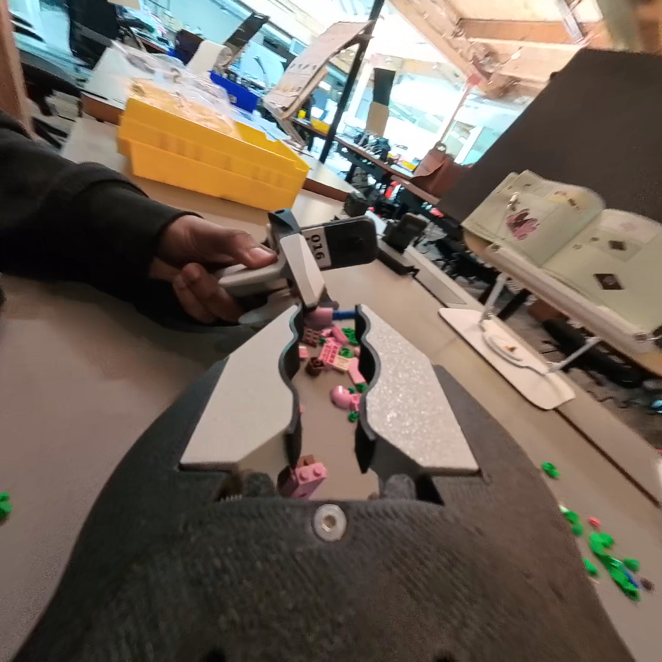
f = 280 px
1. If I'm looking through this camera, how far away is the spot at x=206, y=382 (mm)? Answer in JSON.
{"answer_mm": 85}
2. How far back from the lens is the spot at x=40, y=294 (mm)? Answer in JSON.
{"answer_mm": 212}
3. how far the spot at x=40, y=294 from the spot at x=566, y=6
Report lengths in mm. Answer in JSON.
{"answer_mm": 5897}
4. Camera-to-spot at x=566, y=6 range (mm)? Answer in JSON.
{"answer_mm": 3371}
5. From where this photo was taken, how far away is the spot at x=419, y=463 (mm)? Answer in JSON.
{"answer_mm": 63}
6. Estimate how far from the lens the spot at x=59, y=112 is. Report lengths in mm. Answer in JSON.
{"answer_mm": 1797}
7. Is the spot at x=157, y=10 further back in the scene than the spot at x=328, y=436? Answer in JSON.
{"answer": true}
